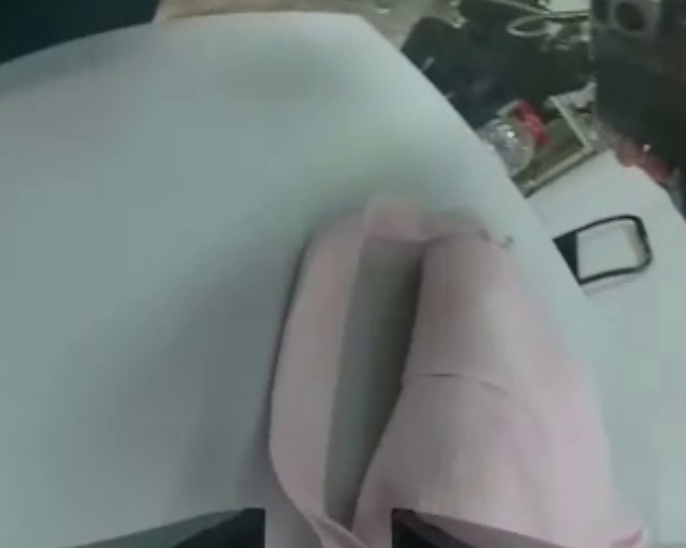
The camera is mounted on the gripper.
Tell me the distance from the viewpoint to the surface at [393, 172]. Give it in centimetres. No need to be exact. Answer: 27 cm.
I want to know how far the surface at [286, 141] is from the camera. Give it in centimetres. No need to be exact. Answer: 22 cm.
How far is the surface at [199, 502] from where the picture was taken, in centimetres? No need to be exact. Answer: 10 cm.
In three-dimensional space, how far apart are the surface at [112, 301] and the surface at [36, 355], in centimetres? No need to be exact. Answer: 4 cm.
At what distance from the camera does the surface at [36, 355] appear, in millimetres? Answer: 95 mm.
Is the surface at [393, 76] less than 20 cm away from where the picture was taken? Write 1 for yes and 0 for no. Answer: 0
